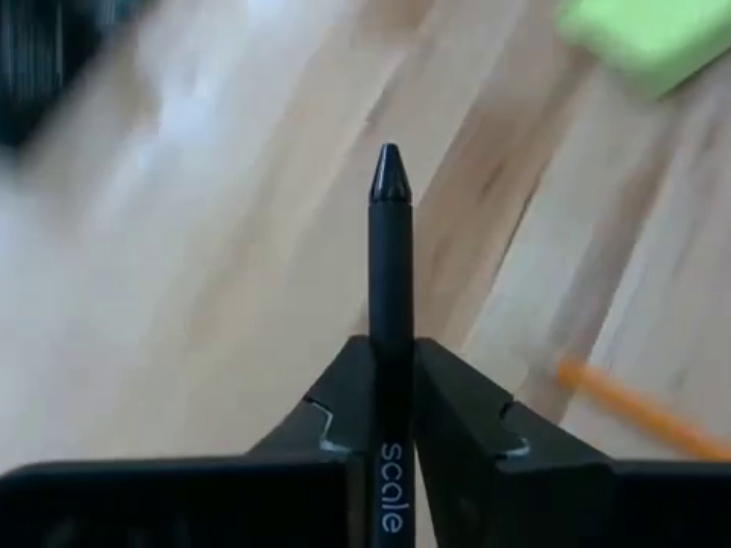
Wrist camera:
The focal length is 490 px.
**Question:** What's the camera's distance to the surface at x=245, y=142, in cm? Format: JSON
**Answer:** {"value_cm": 25.2}

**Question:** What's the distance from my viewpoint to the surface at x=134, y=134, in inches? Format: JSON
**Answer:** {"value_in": 10.5}

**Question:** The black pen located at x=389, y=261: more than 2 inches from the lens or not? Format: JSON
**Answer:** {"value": true}

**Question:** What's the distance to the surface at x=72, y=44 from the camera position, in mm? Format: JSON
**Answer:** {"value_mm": 276}

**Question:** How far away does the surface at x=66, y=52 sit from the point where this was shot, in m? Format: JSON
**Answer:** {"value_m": 0.275}

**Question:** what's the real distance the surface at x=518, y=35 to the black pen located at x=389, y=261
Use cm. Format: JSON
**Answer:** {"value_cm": 19.8}

